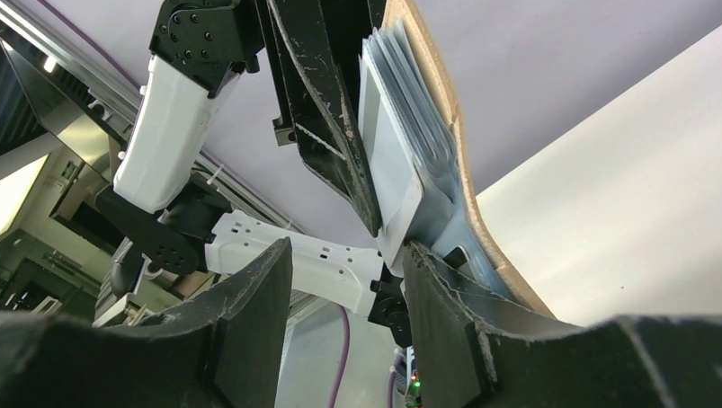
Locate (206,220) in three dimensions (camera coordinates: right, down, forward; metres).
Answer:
(-0.175, 0.019, 0.434)

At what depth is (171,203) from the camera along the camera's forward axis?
42.7cm

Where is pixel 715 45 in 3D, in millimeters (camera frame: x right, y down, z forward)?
(447, -201, 498)

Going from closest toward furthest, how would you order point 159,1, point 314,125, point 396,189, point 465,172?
1. point 465,172
2. point 396,189
3. point 314,125
4. point 159,1

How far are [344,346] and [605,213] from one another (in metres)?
0.448

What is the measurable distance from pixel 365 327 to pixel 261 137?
15.37 inches

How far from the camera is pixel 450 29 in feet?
1.912

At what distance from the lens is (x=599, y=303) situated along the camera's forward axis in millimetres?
392

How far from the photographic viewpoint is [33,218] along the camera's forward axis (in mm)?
4464

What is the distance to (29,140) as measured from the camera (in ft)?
12.745

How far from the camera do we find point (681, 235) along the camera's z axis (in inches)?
14.80

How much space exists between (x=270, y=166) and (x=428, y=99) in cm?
66.2

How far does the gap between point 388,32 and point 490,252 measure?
0.078m

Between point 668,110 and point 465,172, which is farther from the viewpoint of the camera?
point 668,110

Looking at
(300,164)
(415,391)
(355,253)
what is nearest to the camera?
(355,253)

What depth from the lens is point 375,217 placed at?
0.162 metres

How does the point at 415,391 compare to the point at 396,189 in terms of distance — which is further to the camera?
the point at 415,391

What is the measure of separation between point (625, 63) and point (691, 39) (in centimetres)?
8.3

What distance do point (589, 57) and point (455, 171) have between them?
1.982 feet

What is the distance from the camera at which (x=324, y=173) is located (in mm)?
207

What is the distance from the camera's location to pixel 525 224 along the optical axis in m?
0.548

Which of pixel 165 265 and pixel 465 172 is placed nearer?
pixel 465 172

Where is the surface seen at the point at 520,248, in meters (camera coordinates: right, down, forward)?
(0.213, 0.059, 0.525)
